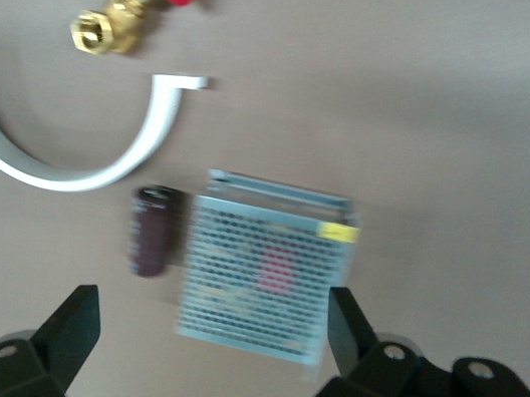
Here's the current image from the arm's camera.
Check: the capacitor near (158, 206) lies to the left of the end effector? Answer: yes
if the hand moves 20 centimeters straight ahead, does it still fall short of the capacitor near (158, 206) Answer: no
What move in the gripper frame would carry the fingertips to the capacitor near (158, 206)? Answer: 4.5 centimeters left, then 2.2 centimeters up, then 10.6 centimeters forward
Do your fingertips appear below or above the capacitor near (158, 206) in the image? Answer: below
